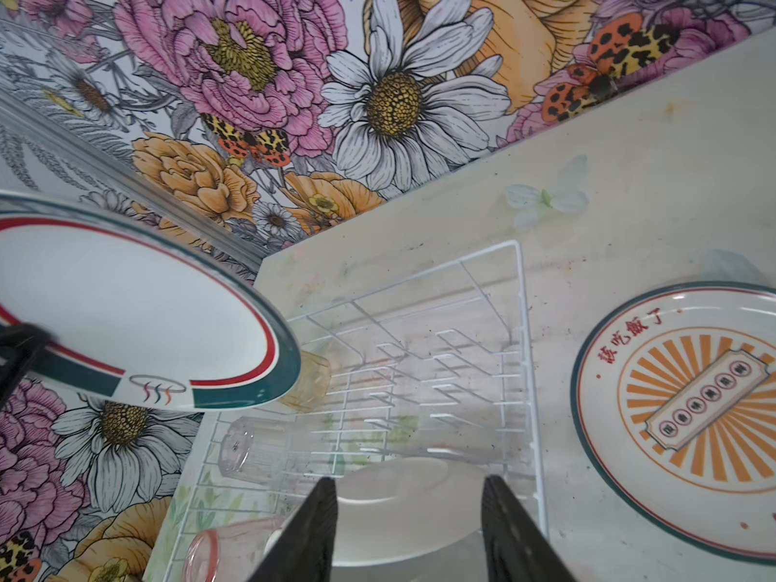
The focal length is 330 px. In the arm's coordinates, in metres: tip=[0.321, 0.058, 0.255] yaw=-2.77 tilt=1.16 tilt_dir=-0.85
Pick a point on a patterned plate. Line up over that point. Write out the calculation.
Patterned plate: at (726, 395)
Spot straight below the gripper: (589, 517)
Gap right in the image: about 0.113 m
Gap up in the image: about 0.069 m
Image right, in the arm's axes = (cos(yaw), sin(yaw)) = (cos(-2.77), sin(-2.77)) = (-0.932, -0.363)
Image up, in the arm's axes = (-sin(yaw), cos(yaw)) = (0.363, -0.932)
Move = gap right * image right + gap up * image up = 0.113 * (-0.932, -0.363) + 0.069 * (0.363, -0.932) = (-0.080, -0.105) m
New position = tip + move = (0.321, 0.058) + (-0.080, -0.105) = (0.241, -0.047) m
Length of the move = sqrt((-0.080)^2 + (-0.105)^2) = 0.132 m
Lined up before the move (within 0.02 m)? 0.132 >= 0.02, so no
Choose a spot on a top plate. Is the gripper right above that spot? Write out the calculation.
Top plate: at (167, 334)
Spot straight below the gripper: (589, 517)
Gap right in the image: about -0.164 m
Gap up in the image: about 0.090 m
Image right, in the arm's axes = (cos(yaw), sin(yaw)) = (cos(-2.77), sin(-2.77)) = (-0.932, -0.363)
Image up, in the arm's axes = (-sin(yaw), cos(yaw)) = (0.363, -0.932)
Move = gap right * image right + gap up * image up = -0.164 * (-0.932, -0.363) + 0.090 * (0.363, -0.932) = (0.186, -0.024) m
New position = tip + move = (0.321, 0.058) + (0.186, -0.024) = (0.507, 0.034) m
Length of the move = sqrt(0.186^2 + (-0.024)^2) = 0.188 m
Lined up (within 0.02 m)? 0.188 >= 0.02, so no
